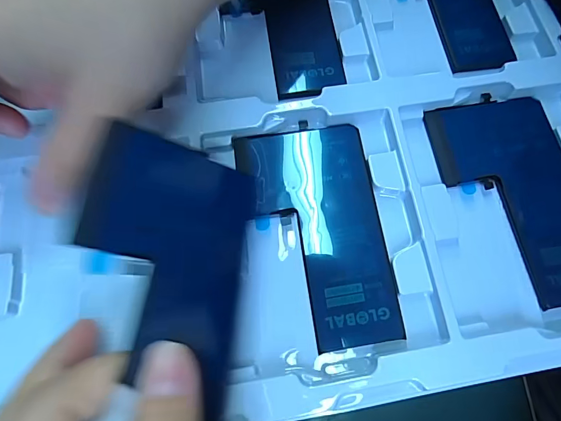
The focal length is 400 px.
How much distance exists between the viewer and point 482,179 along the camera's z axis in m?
0.19

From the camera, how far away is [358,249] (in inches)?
7.33

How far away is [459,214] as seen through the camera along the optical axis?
7.52 inches

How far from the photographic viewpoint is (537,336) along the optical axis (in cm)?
16.0

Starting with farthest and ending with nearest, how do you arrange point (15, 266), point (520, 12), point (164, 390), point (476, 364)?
1. point (520, 12)
2. point (15, 266)
3. point (476, 364)
4. point (164, 390)

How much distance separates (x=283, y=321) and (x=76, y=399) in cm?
8.2

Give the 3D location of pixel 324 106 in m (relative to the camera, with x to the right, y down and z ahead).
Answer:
(0.024, -0.054, 0.205)

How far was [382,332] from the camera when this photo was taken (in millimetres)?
175

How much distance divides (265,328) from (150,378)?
60mm

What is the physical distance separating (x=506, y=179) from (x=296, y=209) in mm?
107

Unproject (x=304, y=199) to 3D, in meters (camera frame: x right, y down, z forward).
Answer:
(0.013, -0.006, 0.198)

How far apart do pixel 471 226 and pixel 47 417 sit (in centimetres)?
17.8

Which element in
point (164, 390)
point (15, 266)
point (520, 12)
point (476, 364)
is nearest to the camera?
point (164, 390)

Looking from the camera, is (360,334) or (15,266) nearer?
(360,334)

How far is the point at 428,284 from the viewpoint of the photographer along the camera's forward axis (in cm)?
17.8

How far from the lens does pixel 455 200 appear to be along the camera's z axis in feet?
0.64

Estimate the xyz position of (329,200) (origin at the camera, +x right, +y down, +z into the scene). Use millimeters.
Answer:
(25, -5, 196)

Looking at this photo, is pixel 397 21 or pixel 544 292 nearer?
pixel 544 292

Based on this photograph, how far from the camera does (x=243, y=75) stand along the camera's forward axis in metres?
0.23

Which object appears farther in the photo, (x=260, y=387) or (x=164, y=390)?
(x=260, y=387)

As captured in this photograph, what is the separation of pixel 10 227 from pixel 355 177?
0.17m

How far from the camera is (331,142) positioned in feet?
0.67

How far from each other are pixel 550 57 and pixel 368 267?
157mm
